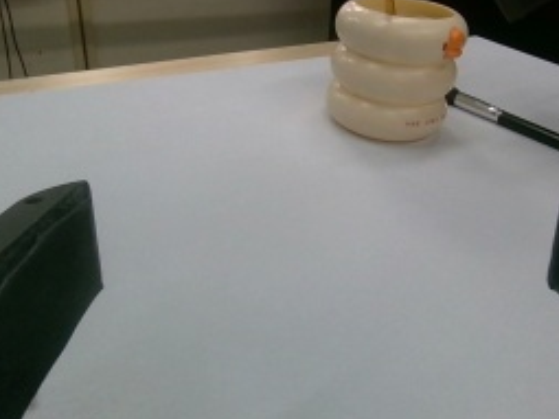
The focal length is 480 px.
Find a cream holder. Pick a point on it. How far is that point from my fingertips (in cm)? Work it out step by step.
Where the fingertips would meet: pixel (315, 198), depth ≈ 11.4 cm
Cream holder: pixel (395, 71), depth ≈ 35.4 cm
Forward = object depth - fingertip depth = 35.4 - 11.4 = 24.0 cm
Right of the fingertips ≈ 8.0 cm
Down from the fingertips ≈ -7.9 cm
Straight-line distance = sqrt(forward^2 + right^2 + down^2) = sqrt(24.0^2 + 8.0^2 + (-7.9)^2) = 26.5 cm
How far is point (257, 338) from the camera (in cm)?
21.3
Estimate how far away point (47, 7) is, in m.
1.38
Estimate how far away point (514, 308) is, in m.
0.24
